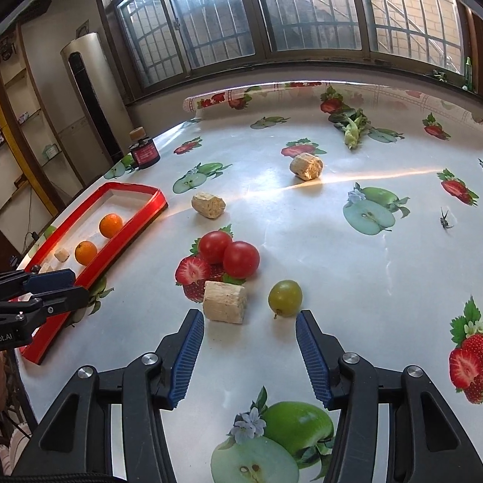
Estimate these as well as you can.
[request] Is the green grape small enough across to fit a 0.038 meters opening?
[reply] yep
[request] For the log: distance between the green grape at pixel (284, 299) and the red-rimmed tray at pixel (152, 207)?
[reply] approx. 0.218 meters
[request] Please compare the beige block at pixel (224, 301) and the red-rimmed tray and say which is nearer to the camera.
[reply] the beige block
[request] For this image, determine the depth of the green grape.
[reply] approx. 0.162 meters
